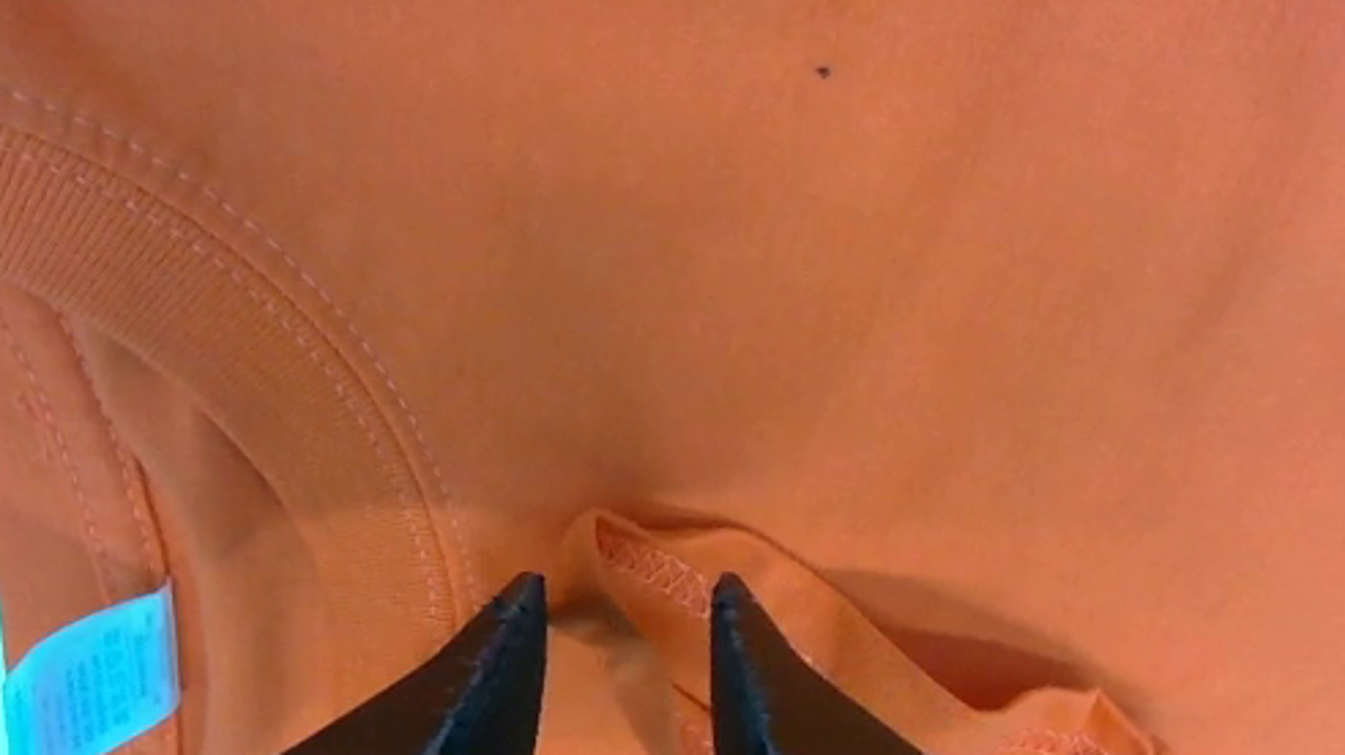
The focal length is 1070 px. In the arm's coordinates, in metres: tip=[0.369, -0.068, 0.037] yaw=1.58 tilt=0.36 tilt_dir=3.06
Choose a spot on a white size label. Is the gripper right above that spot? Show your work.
White size label: at (97, 682)
Going straight down, the gripper lands at: (617, 569)
Error right in the picture ≈ -0.079 m
Error up in the picture ≈ -0.013 m
Picture right, in the arm's axes = (cos(yaw), sin(yaw)) = (cos(1.58), sin(1.58)) = (-0.009, 1.000)
Picture up, in the arm's axes = (-sin(yaw), cos(yaw)) = (-1.000, -0.009)
Move = error right · picture right + error up · picture up = -0.079 · (-0.009, 1.000) + (-0.013) · (-1.000, -0.009) = (0.014, -0.079) m
Target = tip + move = (0.369, -0.068) + (0.014, -0.079) = (0.383, -0.147) m
Length of the move = √(0.014² + (-0.079)²) = 0.080 m
Lined up (within 0.02 m)? 0.080 ≥ 0.02, so no
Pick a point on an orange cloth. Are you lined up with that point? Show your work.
Orange cloth: at (977, 228)
Going straight down, the gripper lands at: (617, 569)
Error right in the picture ≈ 0.048 m
Error up in the picture ≈ 0.054 m
Picture right, in the arm's axes = (cos(yaw), sin(yaw)) = (cos(1.58), sin(1.58)) = (-0.009, 1.000)
Picture up, in the arm's axes = (-sin(yaw), cos(yaw)) = (-1.000, -0.009)
Move = error right · picture right + error up · picture up = 0.048 · (-0.009, 1.000) + 0.054 · (-1.000, -0.009) = (-0.054, 0.048) m
Target = tip + move = (0.369, -0.068) + (-0.054, 0.048) = (0.315, -0.020) m
Length of the move = √((-0.054)² + 0.048²) = 0.072 m
Lined up (within 0.02 m)? 0.072 ≥ 0.02, so no
